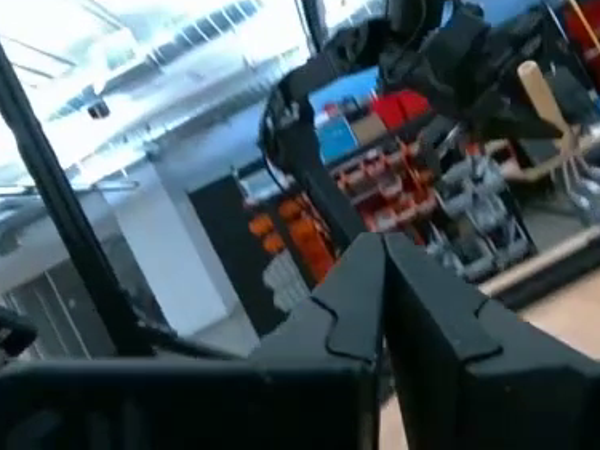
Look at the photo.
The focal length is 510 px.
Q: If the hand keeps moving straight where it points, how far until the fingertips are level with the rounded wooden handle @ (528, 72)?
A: 38.3 cm
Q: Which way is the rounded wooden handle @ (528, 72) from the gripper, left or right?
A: Right
